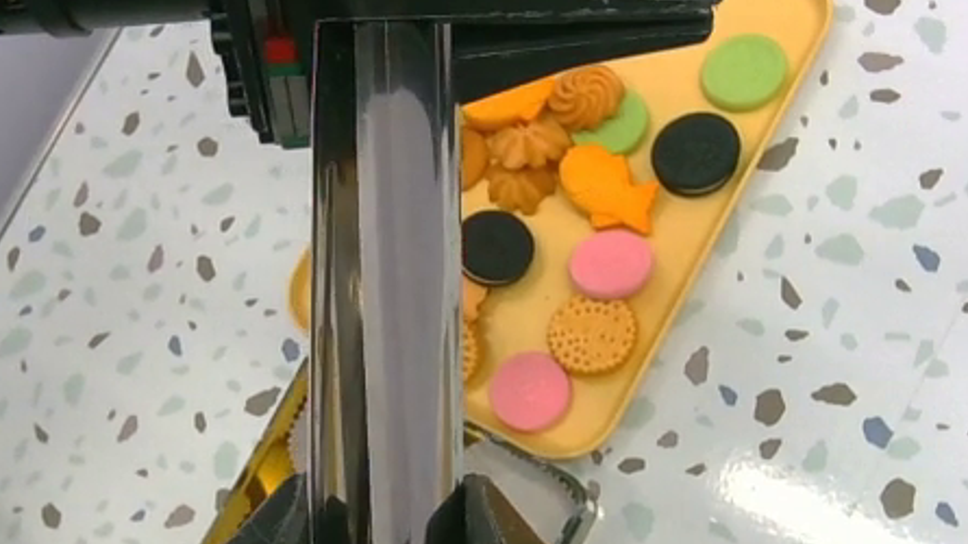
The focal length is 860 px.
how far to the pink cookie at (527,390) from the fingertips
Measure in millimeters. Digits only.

326

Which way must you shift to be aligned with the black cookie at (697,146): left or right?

right

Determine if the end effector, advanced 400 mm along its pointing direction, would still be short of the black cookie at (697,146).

no

